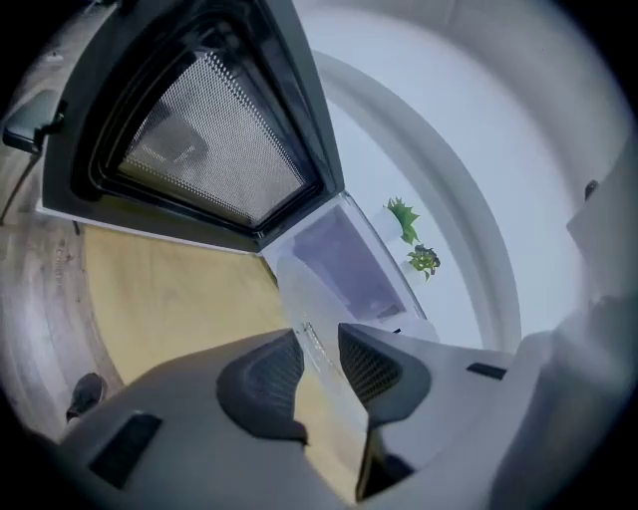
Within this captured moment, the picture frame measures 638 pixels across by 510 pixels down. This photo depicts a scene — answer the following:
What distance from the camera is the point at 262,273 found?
33.0 centimetres

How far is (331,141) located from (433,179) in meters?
0.639

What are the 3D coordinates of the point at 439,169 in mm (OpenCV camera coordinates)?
(518, -371, 498)

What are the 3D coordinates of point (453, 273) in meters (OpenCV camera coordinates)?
(0.580, 0.079, 0.526)

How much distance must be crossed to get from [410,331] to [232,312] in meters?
0.361

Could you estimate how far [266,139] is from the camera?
148mm

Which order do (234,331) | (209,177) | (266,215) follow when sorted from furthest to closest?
(266,215) → (234,331) → (209,177)

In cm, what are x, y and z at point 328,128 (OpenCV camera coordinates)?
(1.0, -14.7, 14.4)

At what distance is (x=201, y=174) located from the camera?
139 mm

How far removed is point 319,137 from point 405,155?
0.630 metres

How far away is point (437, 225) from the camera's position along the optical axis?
537 mm

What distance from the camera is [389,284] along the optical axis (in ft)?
0.990

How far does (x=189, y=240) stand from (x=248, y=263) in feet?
0.446

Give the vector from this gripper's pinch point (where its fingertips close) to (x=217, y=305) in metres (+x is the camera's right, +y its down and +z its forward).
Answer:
(-0.155, 0.019, 0.079)

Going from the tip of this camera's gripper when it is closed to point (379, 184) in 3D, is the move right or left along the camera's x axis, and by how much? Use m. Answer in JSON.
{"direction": "right", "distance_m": 0.243}

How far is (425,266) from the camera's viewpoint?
1.285ft

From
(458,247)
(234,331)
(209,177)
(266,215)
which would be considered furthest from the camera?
(458,247)

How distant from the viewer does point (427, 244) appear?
0.546 meters

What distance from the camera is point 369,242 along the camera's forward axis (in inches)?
11.90

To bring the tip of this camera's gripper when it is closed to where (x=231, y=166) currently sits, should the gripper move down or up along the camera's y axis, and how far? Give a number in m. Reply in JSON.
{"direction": "up", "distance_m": 0.163}

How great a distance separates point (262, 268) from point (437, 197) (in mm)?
728

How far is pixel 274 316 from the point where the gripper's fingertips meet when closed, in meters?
0.214

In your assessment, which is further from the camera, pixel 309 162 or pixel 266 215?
pixel 266 215

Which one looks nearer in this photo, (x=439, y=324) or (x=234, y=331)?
(x=234, y=331)

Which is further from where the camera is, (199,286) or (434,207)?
(434,207)

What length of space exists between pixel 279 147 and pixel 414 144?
0.716 metres

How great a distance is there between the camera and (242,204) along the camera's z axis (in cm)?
22.1
